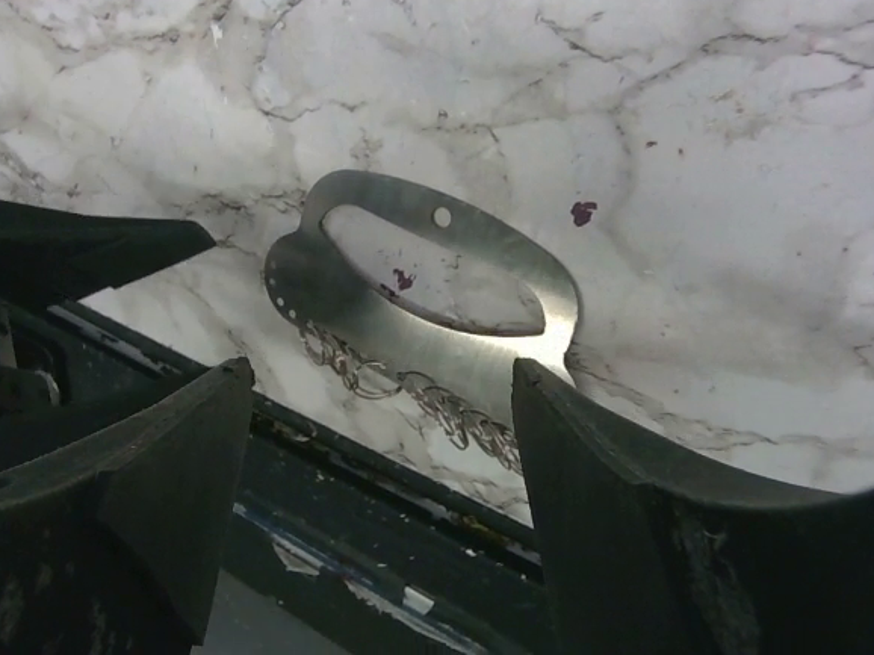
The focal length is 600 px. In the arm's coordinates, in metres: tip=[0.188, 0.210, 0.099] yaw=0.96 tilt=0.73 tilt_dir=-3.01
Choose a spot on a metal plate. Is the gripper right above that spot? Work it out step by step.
Metal plate: pixel (315, 288)
Where the gripper would land: (512, 275)
Offset right in the picture ~ -0.094 m
Offset up in the picture ~ -0.022 m
Picture right, in the arm's axes = (cos(yaw), sin(yaw)) = (cos(0.96), sin(0.96)) = (0.574, 0.819)
Picture up, in the arm's axes = (-sin(yaw), cos(yaw)) = (-0.819, 0.574)
Move = offset right * picture right + offset up * picture up = -0.094 * (0.574, 0.819) + (-0.022) * (-0.819, 0.574) = (-0.036, -0.090) m
Goal = tip + move = (0.188, 0.210) + (-0.036, -0.090) = (0.152, 0.120) m
Distance to move = sqrt((-0.036)**2 + (-0.090)**2) = 0.097 m
Lined up (within 0.02 m)? 0.097 >= 0.02, so no
